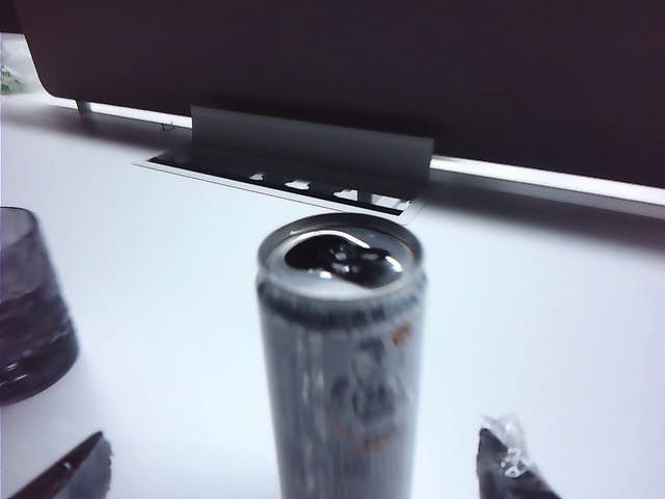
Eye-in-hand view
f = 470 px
1. Can you estimate how far pixel (x=141, y=282) is from pixel (x=179, y=411) in centimetres? No need to be exact.
15
2. distance pixel (x=91, y=311) and pixel (x=235, y=251)
Report lengths in centimetres. No need to be exact.
13
3. How far is pixel (x=141, y=282) from where the picture was taken in centimetres? No need to be exact.
39
